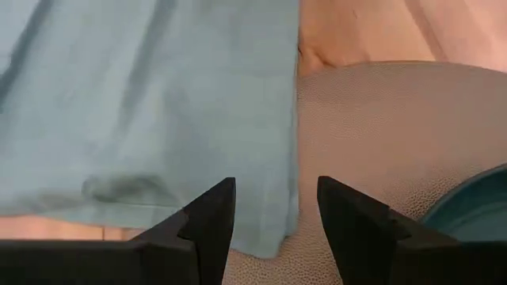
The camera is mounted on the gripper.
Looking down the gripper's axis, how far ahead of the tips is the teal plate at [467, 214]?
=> ~2.2cm
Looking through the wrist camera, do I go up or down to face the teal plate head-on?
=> down
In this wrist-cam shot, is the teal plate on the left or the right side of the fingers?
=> right
